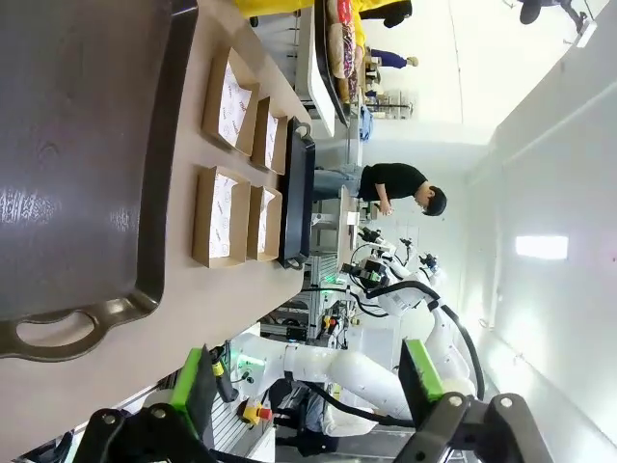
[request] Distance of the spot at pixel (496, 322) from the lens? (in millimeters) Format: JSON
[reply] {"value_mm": 3443}
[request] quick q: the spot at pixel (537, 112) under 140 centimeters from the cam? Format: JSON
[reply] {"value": false}
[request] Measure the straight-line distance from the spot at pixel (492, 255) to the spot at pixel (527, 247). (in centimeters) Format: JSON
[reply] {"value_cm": 92.6}
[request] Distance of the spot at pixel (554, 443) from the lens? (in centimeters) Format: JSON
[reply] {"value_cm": 172.7}
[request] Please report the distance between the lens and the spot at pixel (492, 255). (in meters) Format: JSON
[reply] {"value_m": 3.773}
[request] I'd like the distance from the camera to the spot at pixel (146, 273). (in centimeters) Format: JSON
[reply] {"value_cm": 35.6}
